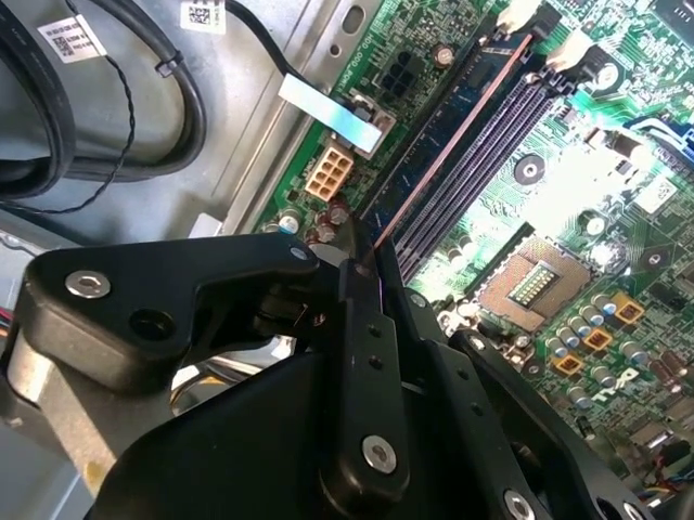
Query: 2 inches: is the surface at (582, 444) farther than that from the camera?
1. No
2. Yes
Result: 2. Yes
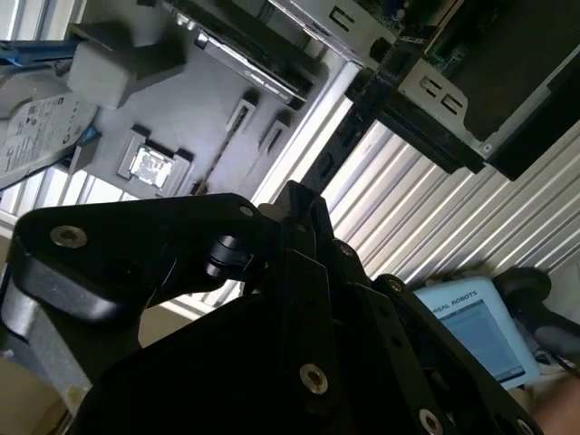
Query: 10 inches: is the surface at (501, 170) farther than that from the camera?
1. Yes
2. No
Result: 2. No
